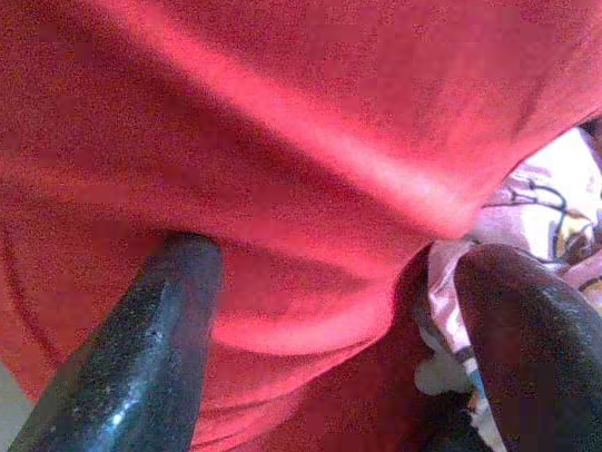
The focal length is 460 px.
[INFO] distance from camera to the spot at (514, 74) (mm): 96
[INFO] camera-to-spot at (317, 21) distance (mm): 72
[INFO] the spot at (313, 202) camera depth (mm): 101
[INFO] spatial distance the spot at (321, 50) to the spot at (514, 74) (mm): 47
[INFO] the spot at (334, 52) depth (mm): 82
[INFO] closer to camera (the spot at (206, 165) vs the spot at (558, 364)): spot at (558, 364)
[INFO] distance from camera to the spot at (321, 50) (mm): 76
